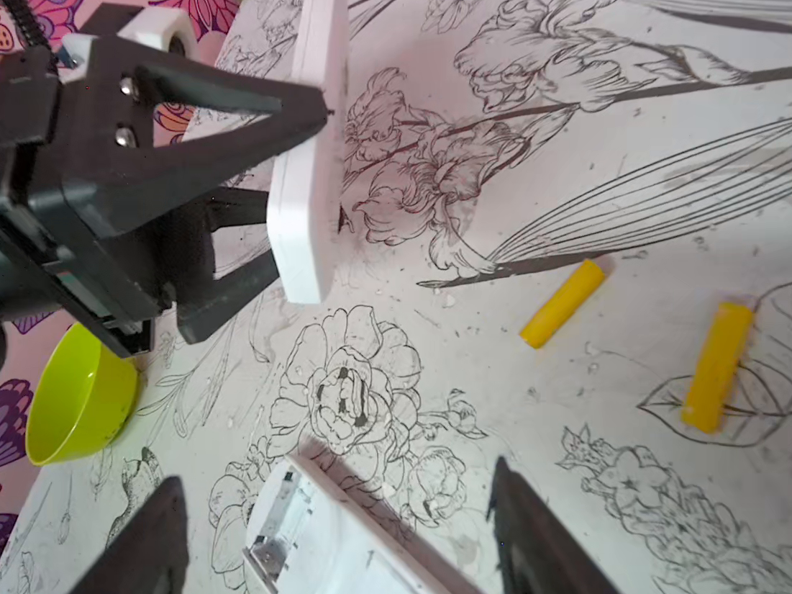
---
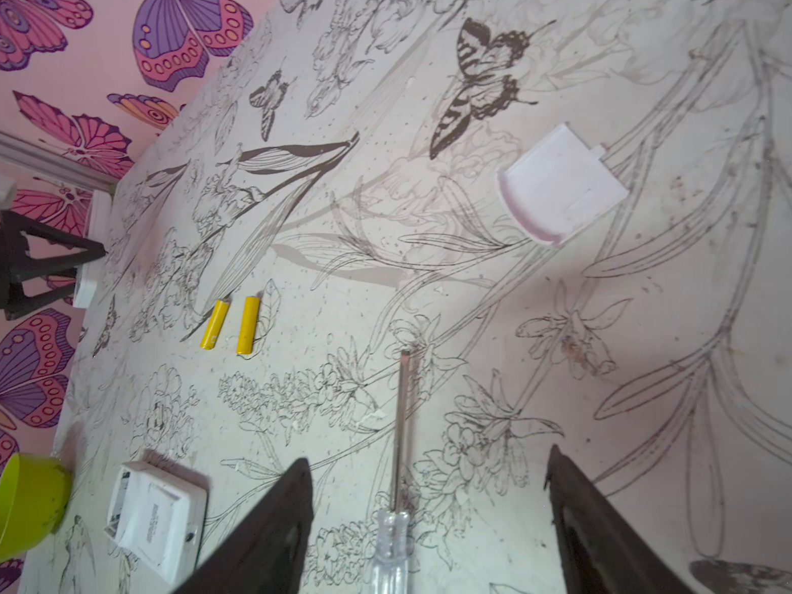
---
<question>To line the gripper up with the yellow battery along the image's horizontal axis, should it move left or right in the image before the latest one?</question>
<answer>Right.</answer>
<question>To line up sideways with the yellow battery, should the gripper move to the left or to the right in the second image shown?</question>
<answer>Left.</answer>
